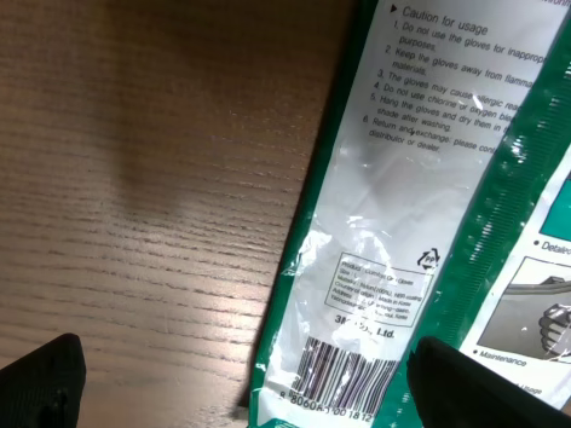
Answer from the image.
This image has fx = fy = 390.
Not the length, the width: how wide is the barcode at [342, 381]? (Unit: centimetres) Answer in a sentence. The width across the barcode at [342, 381] works out to 3.4 centimetres.
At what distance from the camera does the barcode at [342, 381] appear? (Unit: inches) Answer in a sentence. In camera coordinates, the barcode at [342, 381] has a depth of 6.0 inches.
